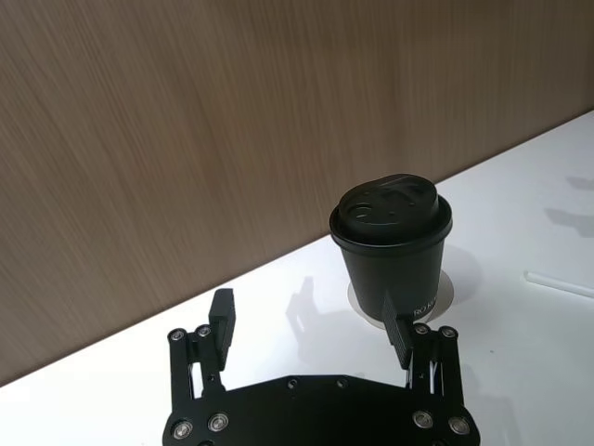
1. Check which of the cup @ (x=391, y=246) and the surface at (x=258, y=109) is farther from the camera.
the surface at (x=258, y=109)
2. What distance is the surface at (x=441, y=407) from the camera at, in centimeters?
11.1 cm
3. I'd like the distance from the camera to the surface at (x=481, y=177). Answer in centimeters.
49.4 cm
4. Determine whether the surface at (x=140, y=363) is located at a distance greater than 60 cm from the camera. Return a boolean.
false
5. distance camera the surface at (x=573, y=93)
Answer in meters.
0.571 m
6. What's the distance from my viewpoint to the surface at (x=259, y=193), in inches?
15.4 in
